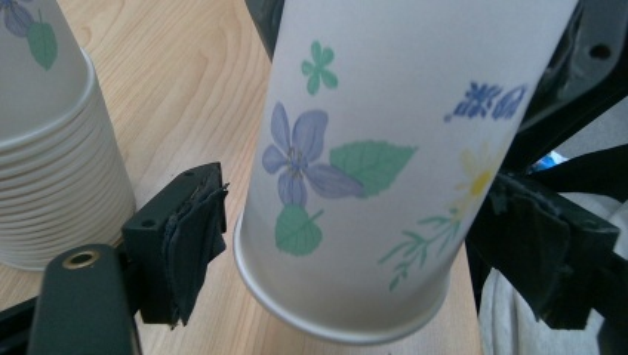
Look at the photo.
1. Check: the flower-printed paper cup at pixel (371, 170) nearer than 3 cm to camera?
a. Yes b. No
b
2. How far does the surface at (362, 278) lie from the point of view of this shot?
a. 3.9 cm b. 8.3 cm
b
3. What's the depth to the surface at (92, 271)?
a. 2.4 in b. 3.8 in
a
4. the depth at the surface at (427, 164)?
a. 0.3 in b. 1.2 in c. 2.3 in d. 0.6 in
c
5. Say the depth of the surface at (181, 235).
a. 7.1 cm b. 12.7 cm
a
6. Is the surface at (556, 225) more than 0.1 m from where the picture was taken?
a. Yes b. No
b
